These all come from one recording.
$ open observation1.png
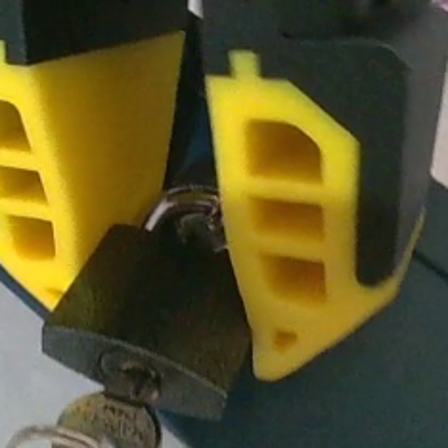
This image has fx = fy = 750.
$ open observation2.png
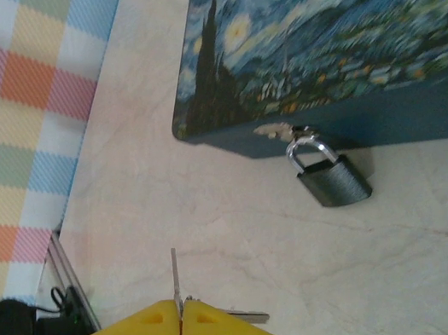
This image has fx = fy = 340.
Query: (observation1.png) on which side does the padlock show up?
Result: left
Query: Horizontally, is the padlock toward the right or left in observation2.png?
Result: right
